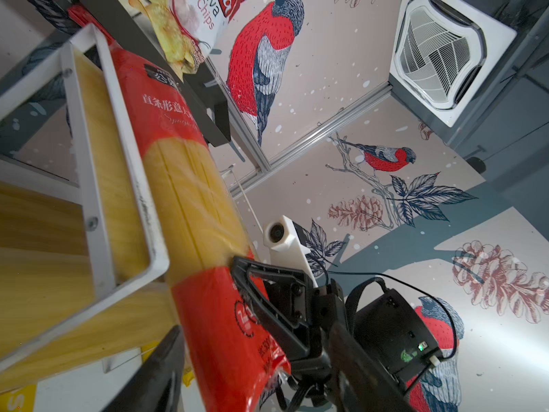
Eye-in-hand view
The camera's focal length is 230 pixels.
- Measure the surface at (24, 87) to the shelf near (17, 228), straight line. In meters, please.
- Looks like 0.14 m.
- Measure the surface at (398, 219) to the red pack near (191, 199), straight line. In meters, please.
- Looks like 0.74 m.
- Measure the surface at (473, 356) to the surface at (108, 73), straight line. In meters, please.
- Looks like 0.90 m.
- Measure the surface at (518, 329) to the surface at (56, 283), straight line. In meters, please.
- Looks like 0.94 m.
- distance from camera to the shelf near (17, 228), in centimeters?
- About 23 cm from the camera.
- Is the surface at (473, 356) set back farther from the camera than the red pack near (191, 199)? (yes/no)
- yes
